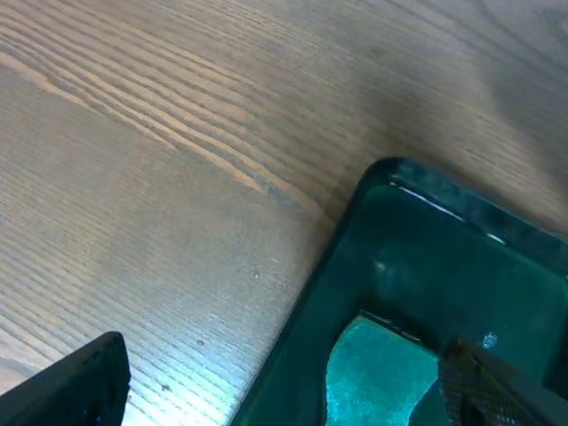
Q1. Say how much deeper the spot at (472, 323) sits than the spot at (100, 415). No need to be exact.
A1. 0.21 m

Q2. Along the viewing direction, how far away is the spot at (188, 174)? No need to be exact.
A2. 0.31 m

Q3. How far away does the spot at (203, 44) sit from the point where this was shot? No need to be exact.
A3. 0.34 m

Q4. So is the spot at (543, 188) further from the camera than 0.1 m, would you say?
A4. yes

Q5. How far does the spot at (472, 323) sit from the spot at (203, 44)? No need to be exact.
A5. 0.31 m

